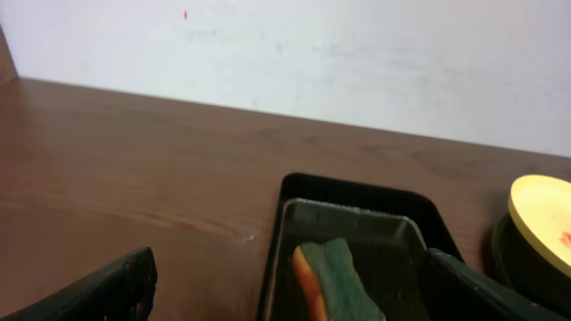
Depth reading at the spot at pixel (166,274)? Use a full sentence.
From where the picture was taken, the spot at pixel (166,274) is about 26.5 centimetres away.
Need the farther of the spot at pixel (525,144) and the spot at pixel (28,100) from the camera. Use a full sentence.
When the spot at pixel (525,144) and the spot at pixel (28,100) are compared by camera distance, the farther is the spot at pixel (525,144).
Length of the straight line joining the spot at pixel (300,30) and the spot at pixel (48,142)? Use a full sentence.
The distance separating the spot at pixel (300,30) and the spot at pixel (48,142) is roughly 43.5 centimetres.
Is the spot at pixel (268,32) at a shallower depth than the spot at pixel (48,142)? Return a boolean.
False
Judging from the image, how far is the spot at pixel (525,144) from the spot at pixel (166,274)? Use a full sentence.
Measured point to point, the spot at pixel (525,144) and the spot at pixel (166,274) are 74.2 centimetres apart.
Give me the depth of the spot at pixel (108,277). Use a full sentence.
The camera is separated from the spot at pixel (108,277) by 7.3 centimetres.
